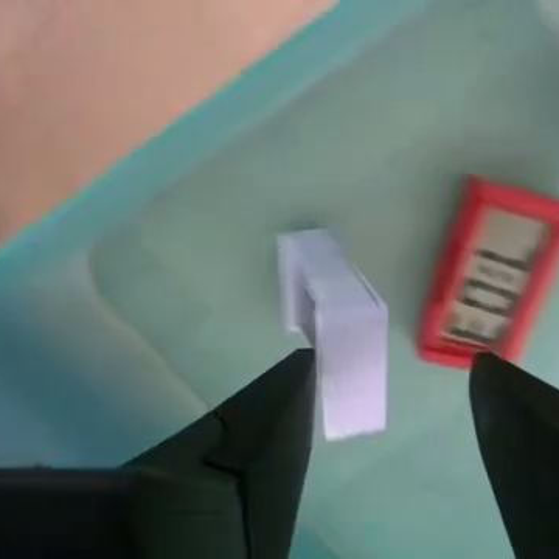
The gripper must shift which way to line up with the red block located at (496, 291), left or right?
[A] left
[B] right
[B] right
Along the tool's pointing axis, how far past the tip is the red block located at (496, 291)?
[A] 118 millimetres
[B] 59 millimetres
[B] 59 millimetres
